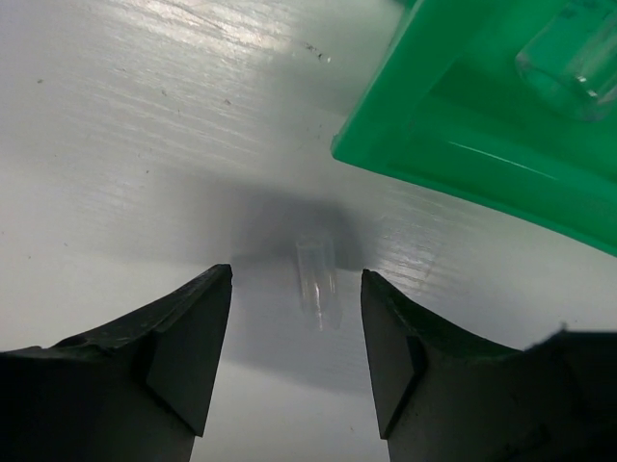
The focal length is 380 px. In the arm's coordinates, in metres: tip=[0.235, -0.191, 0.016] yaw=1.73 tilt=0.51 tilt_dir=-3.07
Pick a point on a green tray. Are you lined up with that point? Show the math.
Green tray: at (448, 120)
Where the gripper would land: (293, 265)
Error right in the image ≈ 0.040 m
Error up in the image ≈ 0.062 m
Image right, in the arm's axes = (cos(yaw), sin(yaw)) = (cos(1.73), sin(1.73)) = (-0.159, 0.987)
Image up, in the arm's axes = (-sin(yaw), cos(yaw)) = (-0.987, -0.159)
Move = error right × image right + error up × image up = 0.040 × (-0.159, 0.987) + 0.062 × (-0.987, -0.159) = (-0.068, 0.030) m
Goal = tip + move = (0.235, -0.191) + (-0.068, 0.030) = (0.167, -0.161) m
Length of the move = √((-0.068)² + 0.030²) = 0.074 m
Lined up (within 0.02 m)? 0.074 ≥ 0.02, so no
